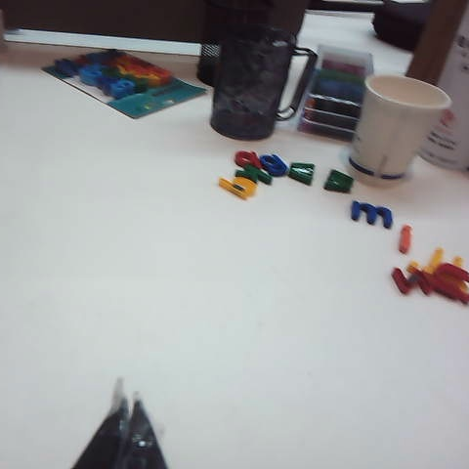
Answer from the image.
Someone behind the camera has a finger on the white paper cup. Should I tell them to slide it left or right to reach the letter card near (120, 78)?
1) left
2) right
1

Which side edge of the image, left or right, would the letter card near (120, 78) reach if pushed sideways along the longest route out?
1) left
2) right
2

From the camera, which is not to the left of the other, the white paper cup or the dark mug?
1) the dark mug
2) the white paper cup
2

